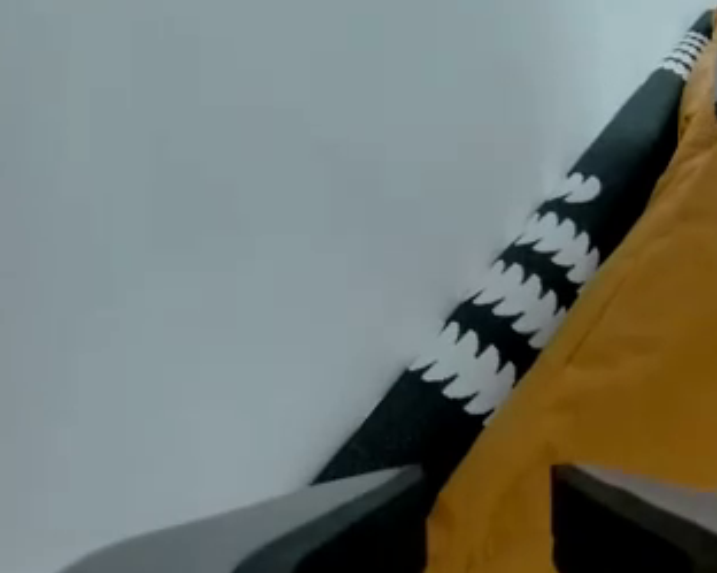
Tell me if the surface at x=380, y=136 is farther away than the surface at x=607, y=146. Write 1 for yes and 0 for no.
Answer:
0
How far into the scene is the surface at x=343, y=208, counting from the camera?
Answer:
0.210 metres
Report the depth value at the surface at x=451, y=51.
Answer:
0.198 metres
